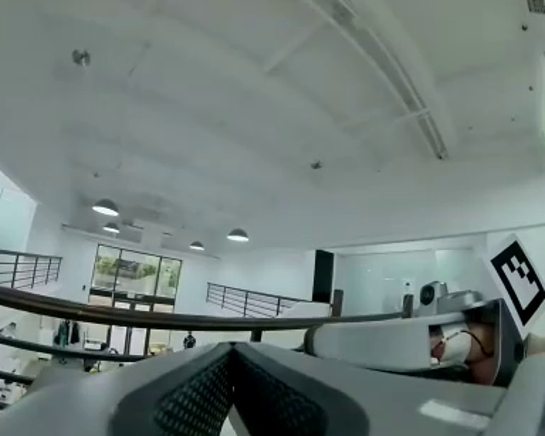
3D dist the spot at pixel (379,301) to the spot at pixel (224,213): 513.3 cm
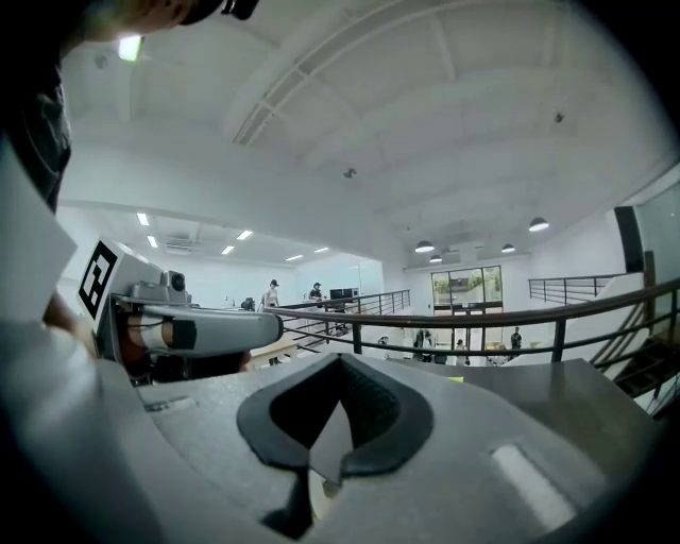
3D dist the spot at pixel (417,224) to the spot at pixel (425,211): 82.5 cm
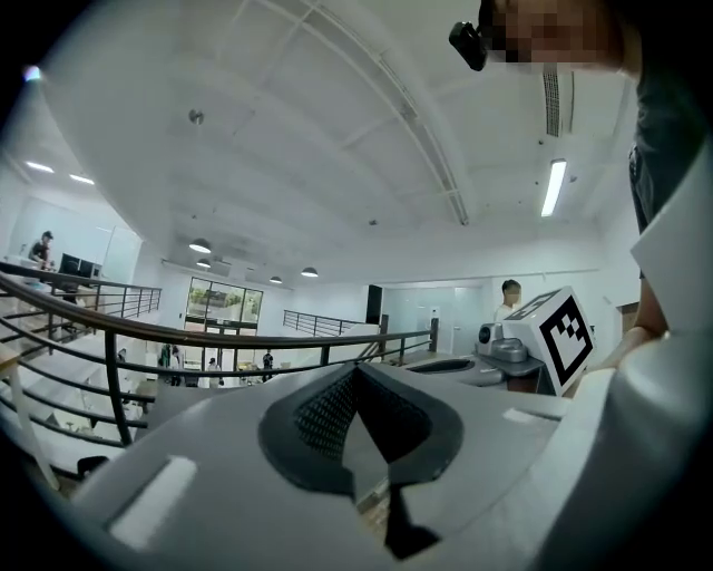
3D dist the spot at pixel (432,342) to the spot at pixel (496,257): 238.6 cm
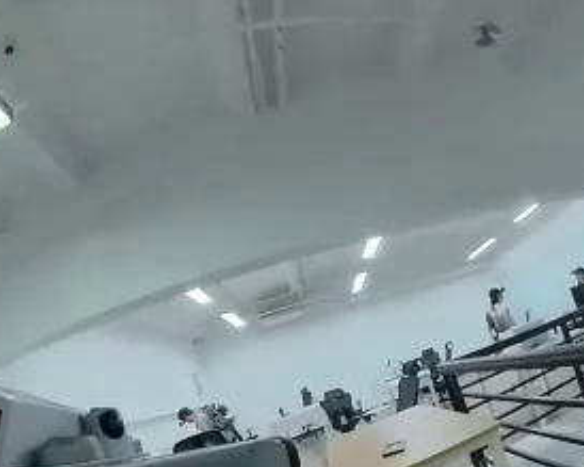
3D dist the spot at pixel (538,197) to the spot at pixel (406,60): 177.5 cm
